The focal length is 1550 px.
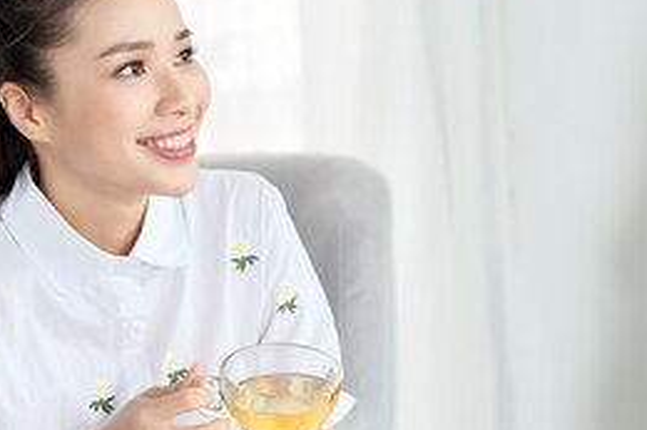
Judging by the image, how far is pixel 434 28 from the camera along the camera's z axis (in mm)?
2352

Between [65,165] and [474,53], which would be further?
[474,53]

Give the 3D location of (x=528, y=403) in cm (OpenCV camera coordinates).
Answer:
(33, 30, 246)

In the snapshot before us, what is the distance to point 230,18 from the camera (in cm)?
243

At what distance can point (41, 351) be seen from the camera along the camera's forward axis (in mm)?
1680

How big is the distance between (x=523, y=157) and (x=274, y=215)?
71cm

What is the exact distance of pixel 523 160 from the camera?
2.42 m

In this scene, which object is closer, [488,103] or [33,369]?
[33,369]

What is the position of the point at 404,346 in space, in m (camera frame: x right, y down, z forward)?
(0.13, 0.21, 2.47)

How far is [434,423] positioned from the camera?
2.49 metres

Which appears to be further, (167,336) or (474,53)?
(474,53)

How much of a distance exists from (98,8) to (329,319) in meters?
0.46

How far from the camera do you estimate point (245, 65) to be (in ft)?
8.02

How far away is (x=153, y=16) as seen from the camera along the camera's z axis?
1.63 meters

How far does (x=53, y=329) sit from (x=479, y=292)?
910 millimetres

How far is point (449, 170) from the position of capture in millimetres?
2385

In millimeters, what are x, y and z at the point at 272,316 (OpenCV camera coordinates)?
(-59, 117, 1775)

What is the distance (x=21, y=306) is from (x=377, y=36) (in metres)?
0.86

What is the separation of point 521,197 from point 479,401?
33 cm

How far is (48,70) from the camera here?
1.62 m

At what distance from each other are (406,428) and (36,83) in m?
1.10
